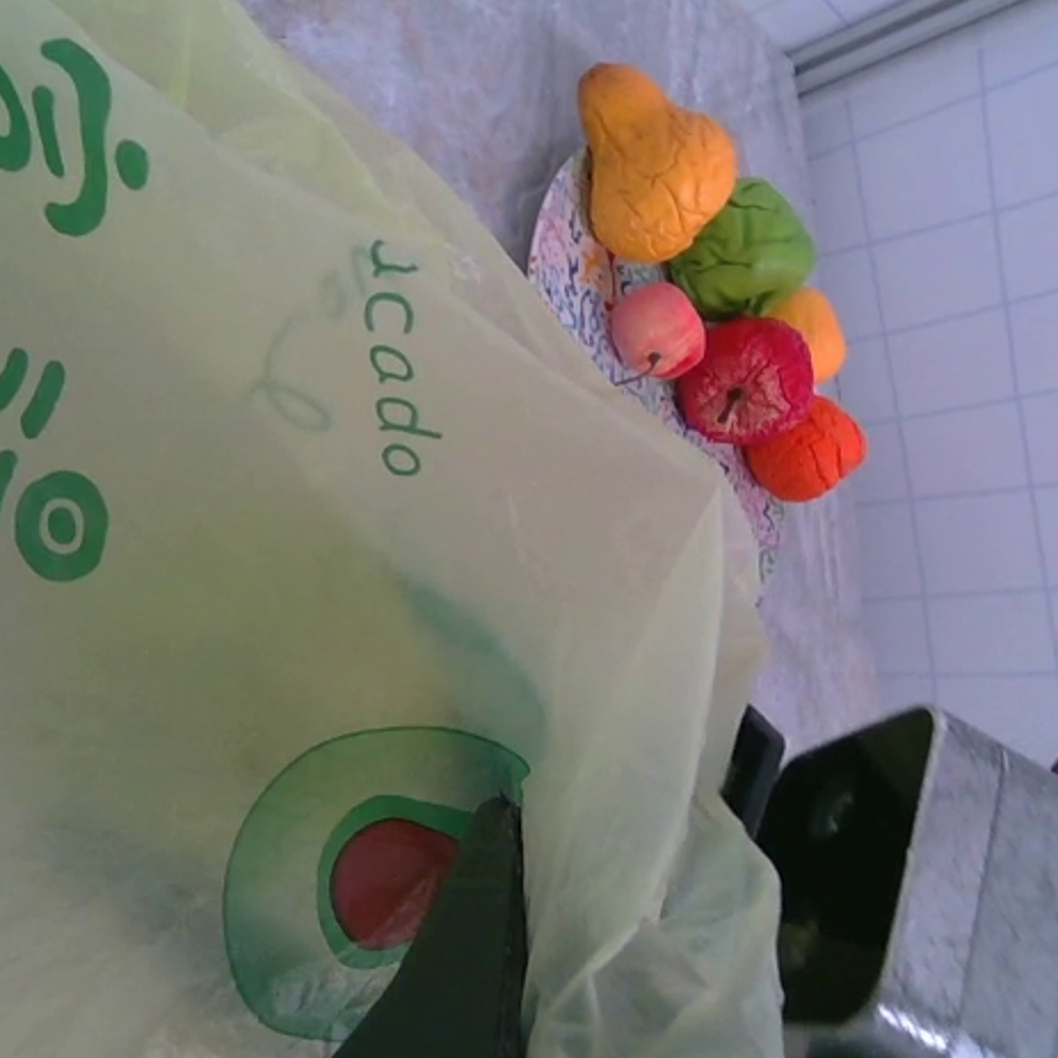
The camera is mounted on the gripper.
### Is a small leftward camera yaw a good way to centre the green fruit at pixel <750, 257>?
no

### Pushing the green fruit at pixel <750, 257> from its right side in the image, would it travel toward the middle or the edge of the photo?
the middle

